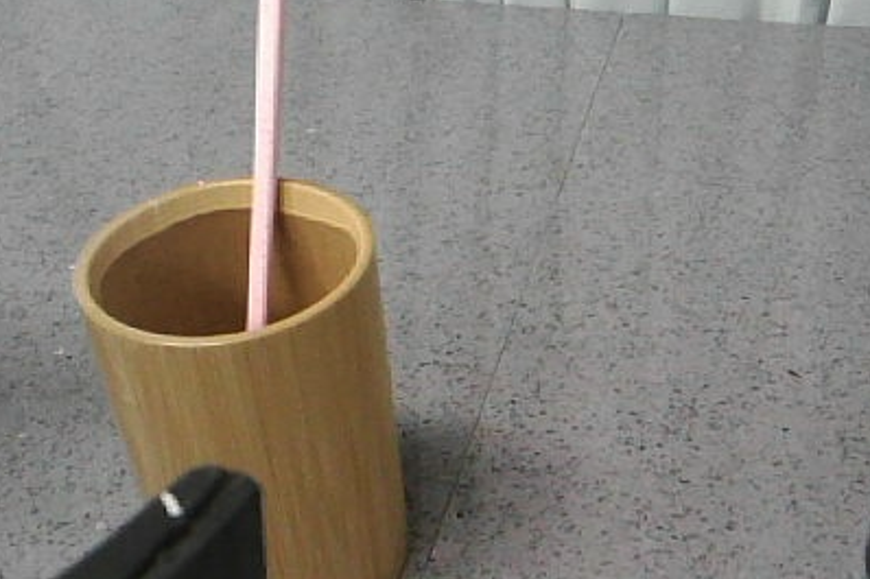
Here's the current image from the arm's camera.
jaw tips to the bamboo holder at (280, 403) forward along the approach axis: 157 millimetres
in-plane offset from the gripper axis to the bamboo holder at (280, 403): left: 74 millimetres; down: 71 millimetres
